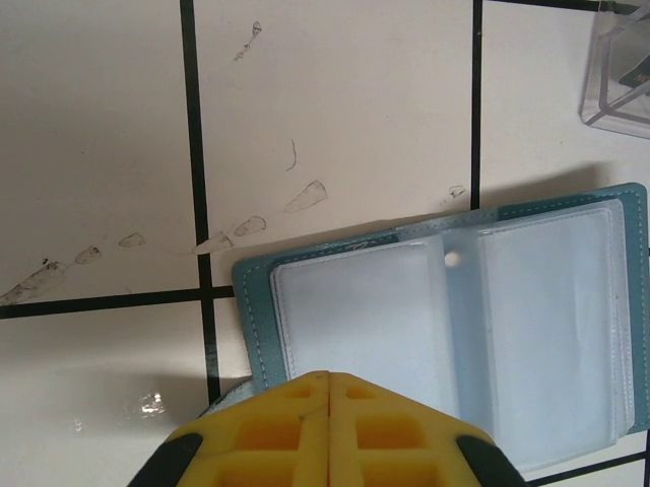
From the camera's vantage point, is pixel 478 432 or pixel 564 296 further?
pixel 564 296

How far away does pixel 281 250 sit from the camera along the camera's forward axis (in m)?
0.135

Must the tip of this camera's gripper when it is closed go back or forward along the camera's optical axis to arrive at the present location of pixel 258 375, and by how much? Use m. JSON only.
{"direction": "forward", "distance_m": 0.040}

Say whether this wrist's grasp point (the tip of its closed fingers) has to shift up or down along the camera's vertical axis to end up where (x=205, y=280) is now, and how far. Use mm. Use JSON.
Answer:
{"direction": "up", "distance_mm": 23}

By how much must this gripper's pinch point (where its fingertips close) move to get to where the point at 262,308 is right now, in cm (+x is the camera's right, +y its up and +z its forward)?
(-2.1, 1.3, 3.9)

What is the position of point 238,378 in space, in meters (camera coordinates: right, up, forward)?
(-0.029, -0.045, 0.136)

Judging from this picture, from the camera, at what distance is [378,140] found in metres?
0.139

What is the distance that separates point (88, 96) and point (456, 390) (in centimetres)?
15.7

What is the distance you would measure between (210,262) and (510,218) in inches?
4.14

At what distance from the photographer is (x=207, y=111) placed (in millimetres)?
124

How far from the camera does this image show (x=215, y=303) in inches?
5.17

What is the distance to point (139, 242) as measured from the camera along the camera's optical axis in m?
0.123

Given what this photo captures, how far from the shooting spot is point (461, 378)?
0.491ft

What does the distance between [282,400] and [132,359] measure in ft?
0.241

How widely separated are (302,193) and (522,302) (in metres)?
0.092

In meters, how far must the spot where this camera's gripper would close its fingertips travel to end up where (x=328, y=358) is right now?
0.048

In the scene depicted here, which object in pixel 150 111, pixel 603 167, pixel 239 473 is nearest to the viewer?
pixel 239 473

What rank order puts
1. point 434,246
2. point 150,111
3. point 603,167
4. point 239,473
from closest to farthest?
point 239,473, point 150,111, point 434,246, point 603,167

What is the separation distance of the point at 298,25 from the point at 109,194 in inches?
3.10

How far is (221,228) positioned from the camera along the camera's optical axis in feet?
0.423

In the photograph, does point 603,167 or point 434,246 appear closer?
point 434,246

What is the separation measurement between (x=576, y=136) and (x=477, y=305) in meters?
0.082

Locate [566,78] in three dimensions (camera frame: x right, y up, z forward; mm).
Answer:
(96, 66, 156)

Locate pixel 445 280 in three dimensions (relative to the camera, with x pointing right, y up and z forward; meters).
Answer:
(0.044, -0.012, 0.144)

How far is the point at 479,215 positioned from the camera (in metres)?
0.144

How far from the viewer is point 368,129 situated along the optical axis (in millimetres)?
138
